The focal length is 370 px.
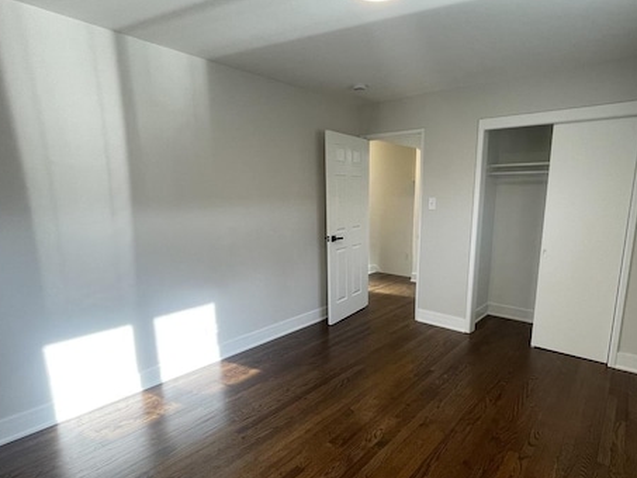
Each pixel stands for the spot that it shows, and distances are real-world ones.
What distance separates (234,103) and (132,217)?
1.23 m

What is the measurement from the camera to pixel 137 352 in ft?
8.99

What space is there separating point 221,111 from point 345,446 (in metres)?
2.60

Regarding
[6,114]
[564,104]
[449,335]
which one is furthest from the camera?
[449,335]

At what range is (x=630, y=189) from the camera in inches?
100.0

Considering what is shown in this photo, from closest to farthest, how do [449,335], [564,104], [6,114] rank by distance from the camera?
[6,114] < [564,104] < [449,335]

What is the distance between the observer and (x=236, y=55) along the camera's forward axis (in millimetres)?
2896

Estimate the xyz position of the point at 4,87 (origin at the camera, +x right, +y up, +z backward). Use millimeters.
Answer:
(-1623, 780, -2216)

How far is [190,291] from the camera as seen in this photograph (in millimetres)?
3013

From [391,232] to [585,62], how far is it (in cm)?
369

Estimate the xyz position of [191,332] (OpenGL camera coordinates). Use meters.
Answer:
(-0.98, -0.76, -3.03)

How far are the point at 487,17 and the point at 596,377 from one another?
2.63 metres

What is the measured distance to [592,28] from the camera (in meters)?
2.13

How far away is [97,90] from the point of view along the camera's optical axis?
252 cm

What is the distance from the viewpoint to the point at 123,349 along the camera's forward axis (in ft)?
8.77

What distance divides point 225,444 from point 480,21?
9.27ft

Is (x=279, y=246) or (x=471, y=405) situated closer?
(x=471, y=405)

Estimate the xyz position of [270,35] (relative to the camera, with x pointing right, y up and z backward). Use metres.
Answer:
(-0.28, 1.29, -2.51)

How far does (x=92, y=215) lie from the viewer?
2.52 m

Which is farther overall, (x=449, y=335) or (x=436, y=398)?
(x=449, y=335)

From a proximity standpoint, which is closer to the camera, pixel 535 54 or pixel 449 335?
pixel 535 54

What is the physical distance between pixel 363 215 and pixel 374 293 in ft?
4.55

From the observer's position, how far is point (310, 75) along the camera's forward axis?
3.28m
